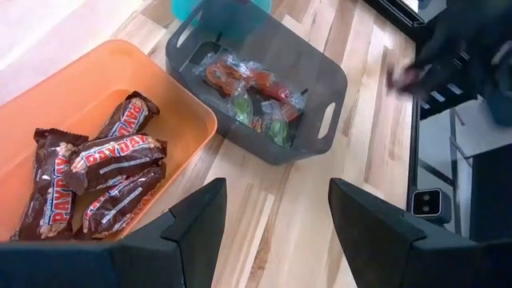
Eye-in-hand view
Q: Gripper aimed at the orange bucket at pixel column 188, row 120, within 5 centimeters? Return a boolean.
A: False
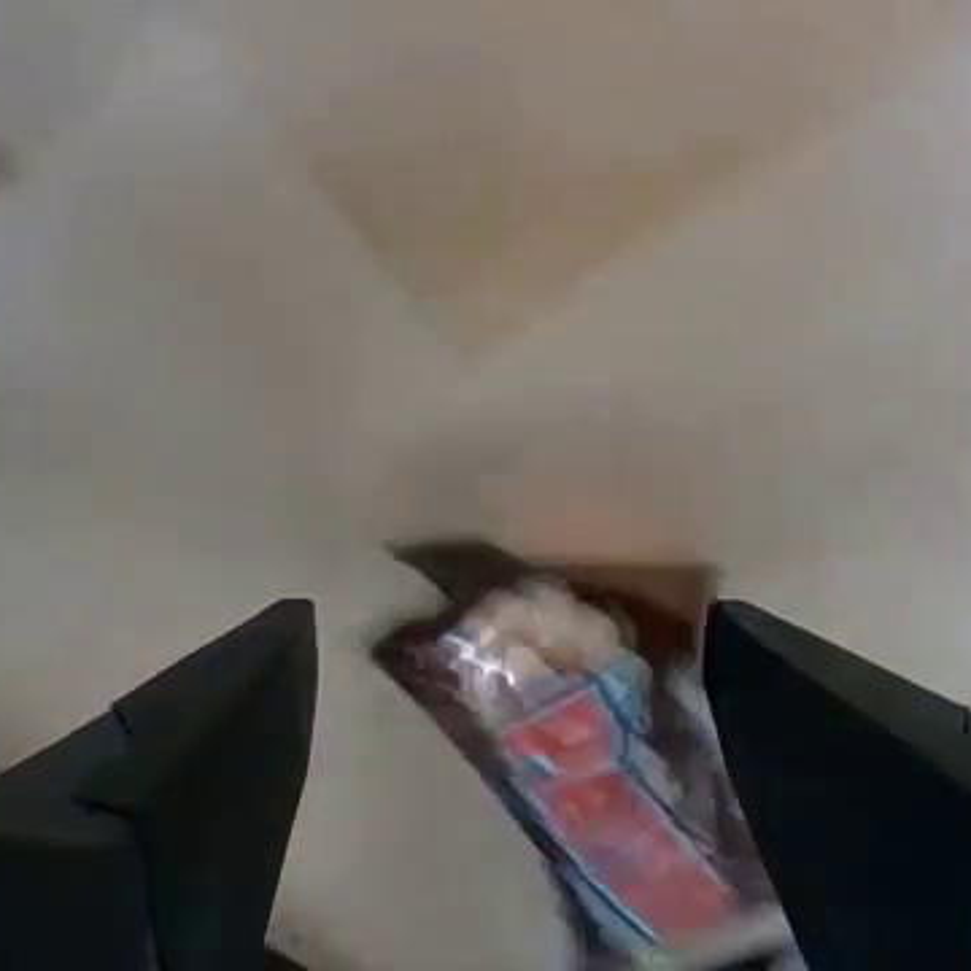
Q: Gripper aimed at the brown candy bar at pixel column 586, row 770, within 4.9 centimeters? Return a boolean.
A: True
